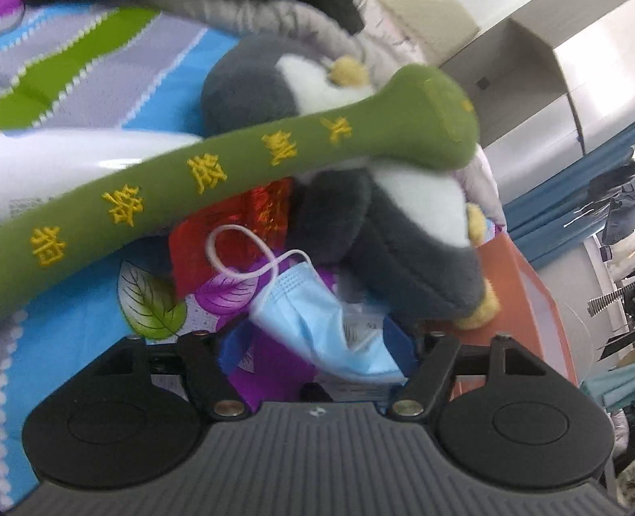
Need the closer of point 577,220 and point 436,317 to the camera.
1) point 577,220
2) point 436,317
Answer: 2)
Let me know the depth of point 105,261.
1) 27.2 cm
2) 39.2 cm
3) 18.9 cm
4) 13.2 cm
Answer: 4)
Which is closest to the camera between point 213,84 and point 515,206?
1) point 515,206
2) point 213,84
Answer: 2)
How far off is point 69,306 from whoever took this picture?
1) 11.1 cm
2) 20.1 cm
3) 6.1 cm
Answer: 1)
Point 503,171: less than 400 cm from camera?
1) Yes
2) No
Answer: 1)
